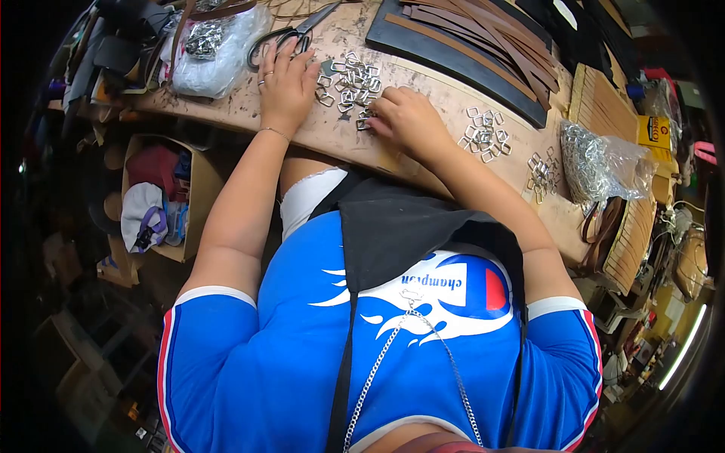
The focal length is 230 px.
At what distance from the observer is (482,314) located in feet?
0.55

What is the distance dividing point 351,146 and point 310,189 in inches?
4.04

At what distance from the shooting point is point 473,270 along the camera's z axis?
194 millimetres

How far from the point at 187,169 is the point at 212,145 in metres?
0.12

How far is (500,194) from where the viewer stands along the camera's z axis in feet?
0.91

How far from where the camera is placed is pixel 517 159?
15.40 inches

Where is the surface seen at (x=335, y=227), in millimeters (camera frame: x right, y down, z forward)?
(-32, 4, 222)

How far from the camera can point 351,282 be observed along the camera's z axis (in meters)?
0.18

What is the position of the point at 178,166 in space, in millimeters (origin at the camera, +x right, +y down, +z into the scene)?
(-538, -162, 478)

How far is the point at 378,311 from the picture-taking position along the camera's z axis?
0.575 ft

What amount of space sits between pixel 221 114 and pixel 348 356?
0.43 m

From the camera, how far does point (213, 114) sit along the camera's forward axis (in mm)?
330

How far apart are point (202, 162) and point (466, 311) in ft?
2.02

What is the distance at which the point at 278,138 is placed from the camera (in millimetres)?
311

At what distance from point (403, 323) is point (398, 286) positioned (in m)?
0.03

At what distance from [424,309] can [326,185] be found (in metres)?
0.28

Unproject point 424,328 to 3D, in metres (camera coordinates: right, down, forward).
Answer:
(0.045, 0.086, 0.171)

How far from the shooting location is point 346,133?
1.195 ft
